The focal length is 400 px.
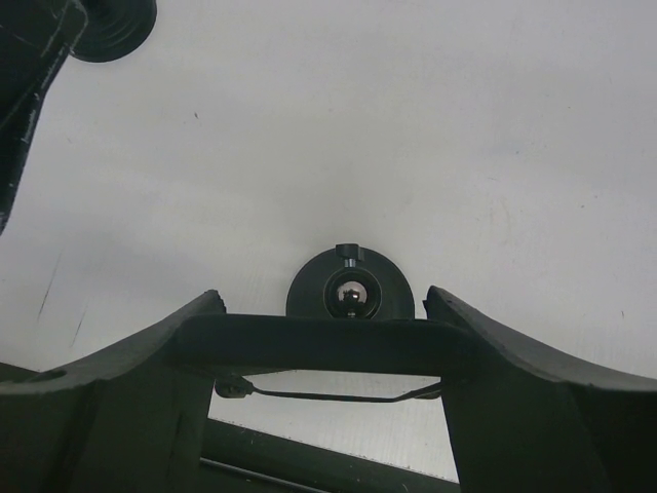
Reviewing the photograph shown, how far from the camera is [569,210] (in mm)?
369

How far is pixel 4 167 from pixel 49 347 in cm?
32.2

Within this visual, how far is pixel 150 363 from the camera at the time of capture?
3.42 inches

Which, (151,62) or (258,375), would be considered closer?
(258,375)

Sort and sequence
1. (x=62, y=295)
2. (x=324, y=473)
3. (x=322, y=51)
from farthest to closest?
(x=322, y=51) > (x=62, y=295) > (x=324, y=473)

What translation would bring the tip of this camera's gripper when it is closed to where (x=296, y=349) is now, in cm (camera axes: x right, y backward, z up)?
(-0.7, 5.3, -0.6)

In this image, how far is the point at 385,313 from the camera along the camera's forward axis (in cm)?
34.7

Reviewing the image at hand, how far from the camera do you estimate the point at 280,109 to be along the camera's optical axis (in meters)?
0.40

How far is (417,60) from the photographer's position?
40.6cm

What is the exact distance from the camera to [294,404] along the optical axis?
1.120 ft

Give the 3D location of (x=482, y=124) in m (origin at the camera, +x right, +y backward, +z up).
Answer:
(0.150, -0.389, 0.124)

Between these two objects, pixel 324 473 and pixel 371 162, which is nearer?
pixel 324 473

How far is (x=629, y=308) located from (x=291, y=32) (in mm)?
420

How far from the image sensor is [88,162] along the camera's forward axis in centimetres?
39.5

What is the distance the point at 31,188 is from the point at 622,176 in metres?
0.57

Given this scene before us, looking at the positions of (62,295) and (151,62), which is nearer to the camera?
(62,295)

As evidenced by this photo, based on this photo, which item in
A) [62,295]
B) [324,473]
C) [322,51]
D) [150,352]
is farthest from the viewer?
[322,51]

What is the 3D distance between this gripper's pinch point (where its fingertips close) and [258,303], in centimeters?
22.2

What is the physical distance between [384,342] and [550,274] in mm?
320

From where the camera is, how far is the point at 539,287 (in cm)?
35.5

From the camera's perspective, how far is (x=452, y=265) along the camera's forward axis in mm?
362

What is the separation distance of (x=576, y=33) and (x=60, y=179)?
542 millimetres

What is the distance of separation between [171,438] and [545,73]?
0.45m

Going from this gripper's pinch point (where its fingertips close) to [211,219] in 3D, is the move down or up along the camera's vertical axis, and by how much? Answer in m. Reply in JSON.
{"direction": "up", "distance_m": 0.049}

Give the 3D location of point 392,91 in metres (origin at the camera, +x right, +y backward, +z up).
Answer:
(0.063, -0.400, 0.160)

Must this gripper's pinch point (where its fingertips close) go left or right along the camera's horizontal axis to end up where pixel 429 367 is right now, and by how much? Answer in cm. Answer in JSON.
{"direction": "right", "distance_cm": 2.5}

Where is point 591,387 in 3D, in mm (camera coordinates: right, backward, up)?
(40, -61, -21)
